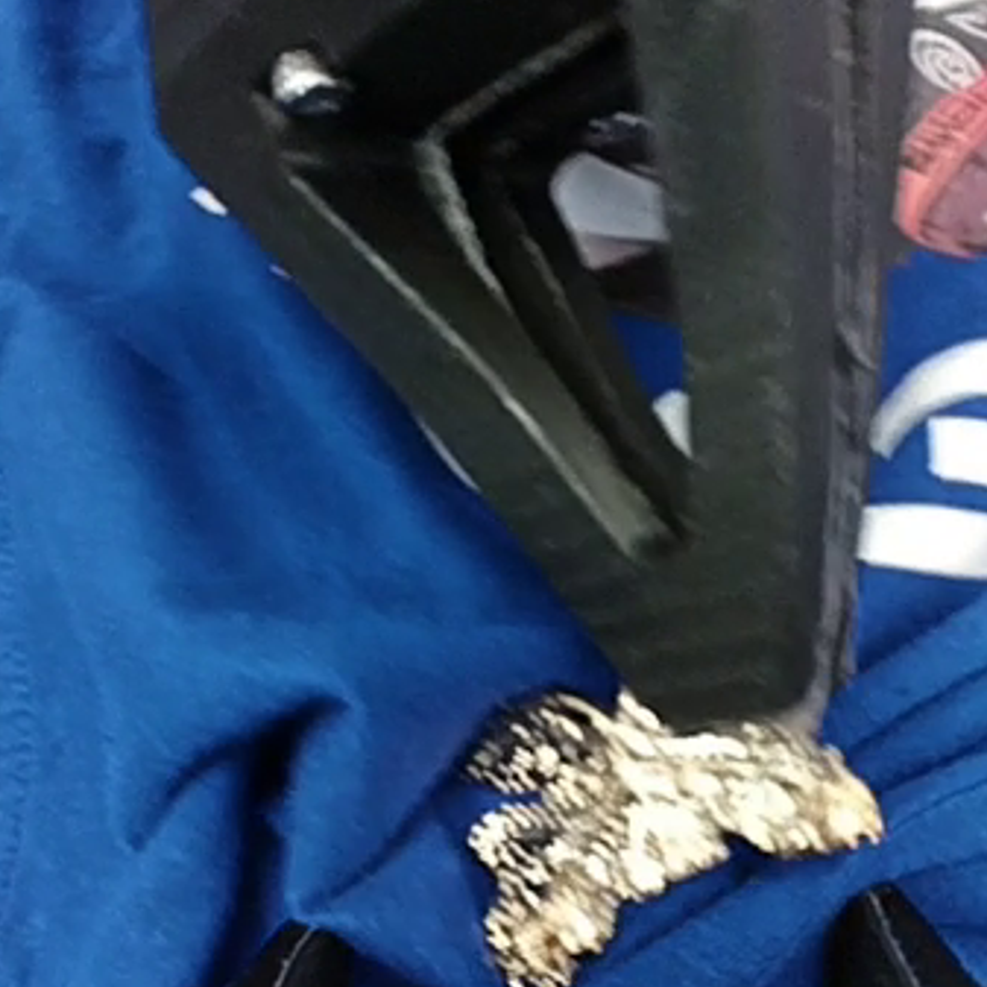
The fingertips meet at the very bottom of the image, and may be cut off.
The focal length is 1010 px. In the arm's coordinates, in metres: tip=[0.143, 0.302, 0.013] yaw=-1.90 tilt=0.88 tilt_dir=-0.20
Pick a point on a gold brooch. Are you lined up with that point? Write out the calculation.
Gold brooch: at (631, 815)
Spot straight below the gripper: (576, 968)
Offset right in the image ≈ 0.007 m
Offset up in the image ≈ 0.015 m
Image right, in the arm's axes = (cos(yaw), sin(yaw)) = (cos(-1.90), sin(-1.90)) = (-0.323, -0.946)
Image up, in the arm's axes = (-sin(yaw), cos(yaw)) = (0.946, -0.323)
Move = offset right × image right + offset up × image up = 0.007 × (-0.323, -0.946) + 0.015 × (0.946, -0.323) = (0.012, -0.011) m
Target = tip + move = (0.143, 0.302) + (0.012, -0.011) = (0.155, 0.291) m
Length of the move = √(0.012² + (-0.011)²) = 0.016 m
Lined up (within 0.02 m)? 0.016 < 0.02, so yes
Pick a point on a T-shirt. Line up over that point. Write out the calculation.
T-shirt: at (142, 660)
Spot straight below the gripper: (576, 968)
Offset right in the image ≈ -0.042 m
Offset up in the image ≈ 0.030 m
Image right, in the arm's axes = (cos(yaw), sin(yaw)) = (cos(-1.90), sin(-1.90)) = (-0.323, -0.946)
Image up, in the arm's axes = (-sin(yaw), cos(yaw)) = (0.946, -0.323)
Move = offset right × image right + offset up × image up = -0.042 × (-0.323, -0.946) + 0.030 × (0.946, -0.323) = (0.042, 0.030) m
Target = tip + move = (0.143, 0.302) + (0.042, 0.030) = (0.185, 0.332) m
Length of the move = √(0.042² + 0.030²) = 0.052 m
Lined up before moving (within 0.02 m)? 0.052 ≥ 0.02, so no
